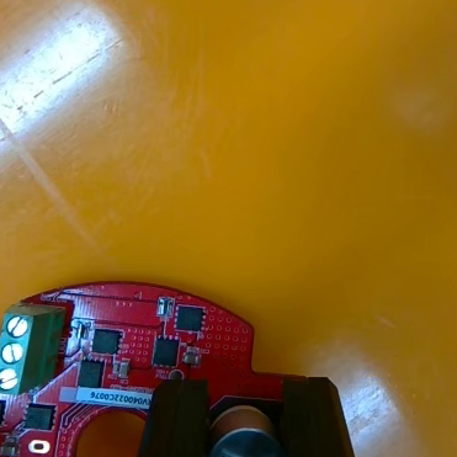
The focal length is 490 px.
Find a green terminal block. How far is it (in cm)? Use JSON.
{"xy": [28, 343], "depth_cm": 9.3}
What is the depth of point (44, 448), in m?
0.103
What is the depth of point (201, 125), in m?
0.110
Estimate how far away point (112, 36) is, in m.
0.106
